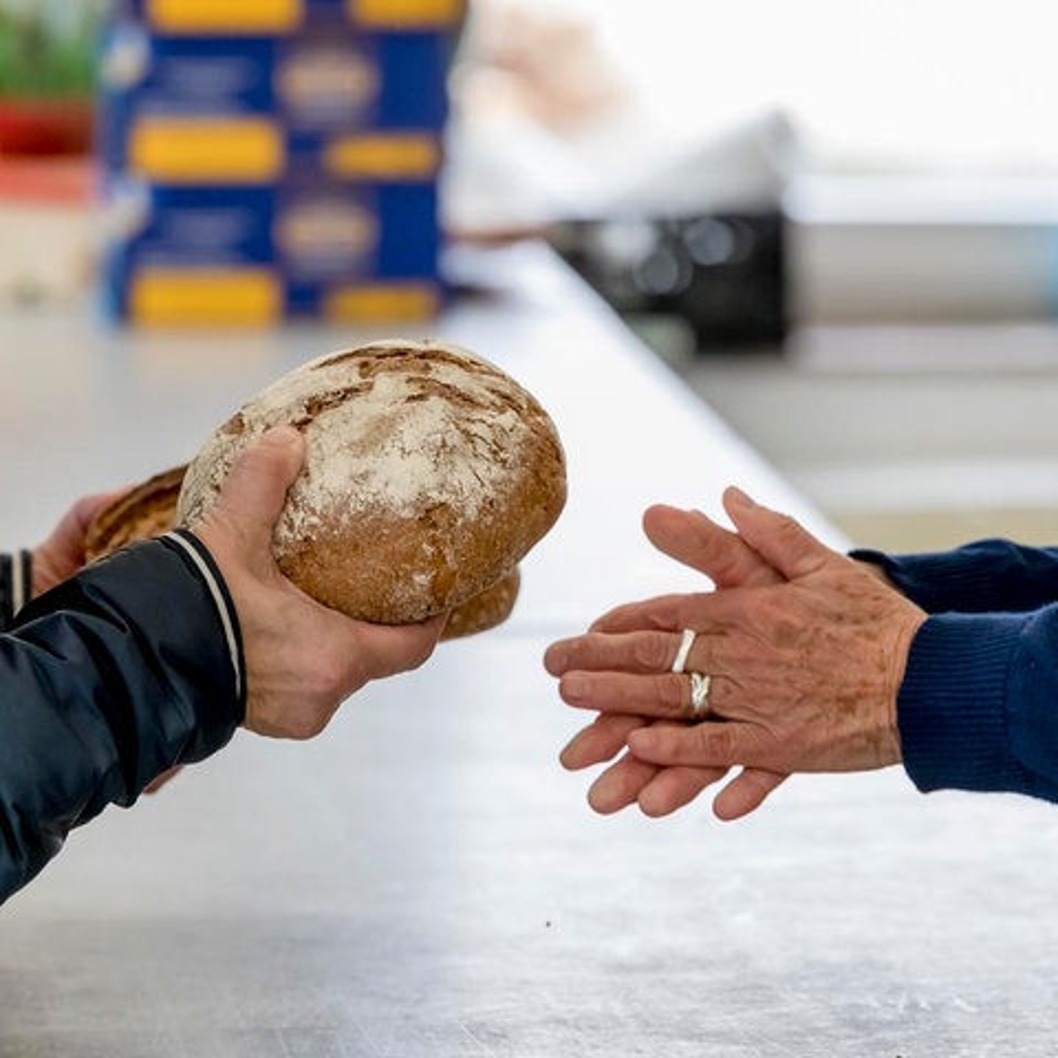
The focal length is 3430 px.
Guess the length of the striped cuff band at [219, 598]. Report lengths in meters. 0.10 m
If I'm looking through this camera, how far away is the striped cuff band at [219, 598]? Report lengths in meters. 1.90 m
